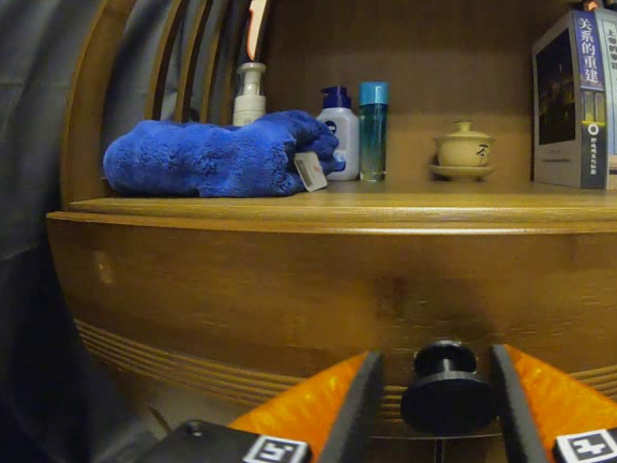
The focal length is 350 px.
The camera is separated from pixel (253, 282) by 16.1 cm.
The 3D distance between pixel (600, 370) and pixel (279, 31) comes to 62.7 cm.
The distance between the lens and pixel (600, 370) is 12.0 cm.
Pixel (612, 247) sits 10.9 cm from the camera.
